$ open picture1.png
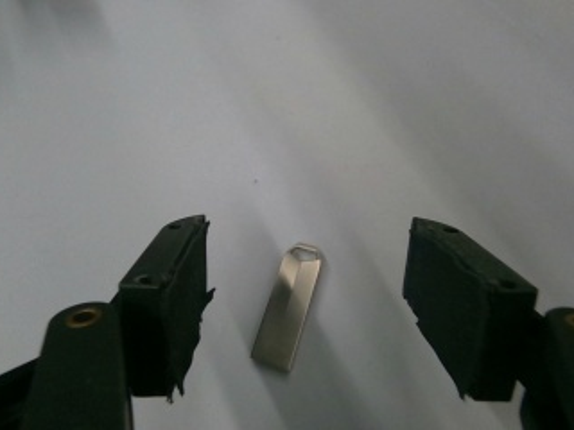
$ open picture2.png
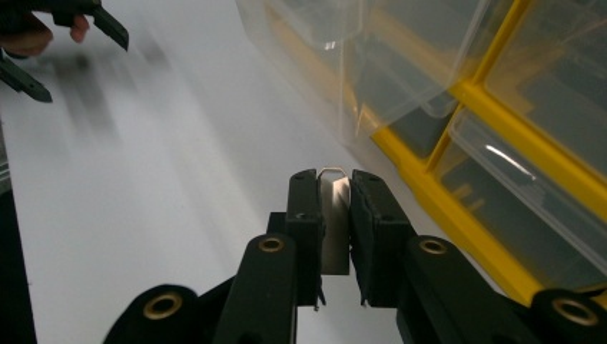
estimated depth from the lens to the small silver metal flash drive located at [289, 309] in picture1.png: 0.119 m
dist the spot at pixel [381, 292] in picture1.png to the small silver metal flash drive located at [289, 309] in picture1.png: 0.028 m
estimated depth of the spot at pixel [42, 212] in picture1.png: 0.146 m
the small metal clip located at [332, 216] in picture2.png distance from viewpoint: 0.091 m
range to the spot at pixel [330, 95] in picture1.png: 0.156 m
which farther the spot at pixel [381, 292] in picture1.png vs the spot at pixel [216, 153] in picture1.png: The spot at pixel [216, 153] in picture1.png
